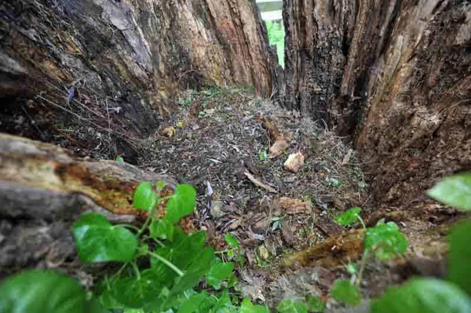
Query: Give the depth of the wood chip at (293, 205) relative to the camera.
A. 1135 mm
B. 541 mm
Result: B.
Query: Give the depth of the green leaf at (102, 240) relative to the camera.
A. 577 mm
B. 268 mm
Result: B.
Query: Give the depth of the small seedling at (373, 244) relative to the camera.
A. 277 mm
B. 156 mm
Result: A.
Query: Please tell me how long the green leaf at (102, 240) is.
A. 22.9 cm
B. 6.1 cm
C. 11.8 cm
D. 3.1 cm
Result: B.
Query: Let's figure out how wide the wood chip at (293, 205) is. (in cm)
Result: 2.8 cm
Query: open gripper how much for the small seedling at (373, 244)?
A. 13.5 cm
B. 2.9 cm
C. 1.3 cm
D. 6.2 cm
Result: D.
